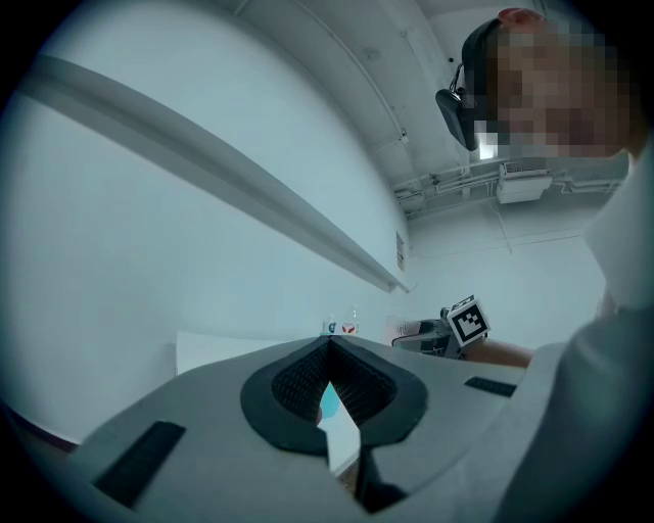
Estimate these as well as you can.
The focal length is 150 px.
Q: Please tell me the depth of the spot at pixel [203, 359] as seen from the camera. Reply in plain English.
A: Around 28.6 cm.
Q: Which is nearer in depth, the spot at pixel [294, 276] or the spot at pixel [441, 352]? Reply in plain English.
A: Closer: the spot at pixel [441, 352]
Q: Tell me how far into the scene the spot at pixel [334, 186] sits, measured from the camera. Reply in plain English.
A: Looks like 105.1 cm.
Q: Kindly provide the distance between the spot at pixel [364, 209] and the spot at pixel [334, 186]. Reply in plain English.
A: That's roughly 43.9 cm.
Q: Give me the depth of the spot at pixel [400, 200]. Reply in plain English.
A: Its depth is about 259.6 cm.
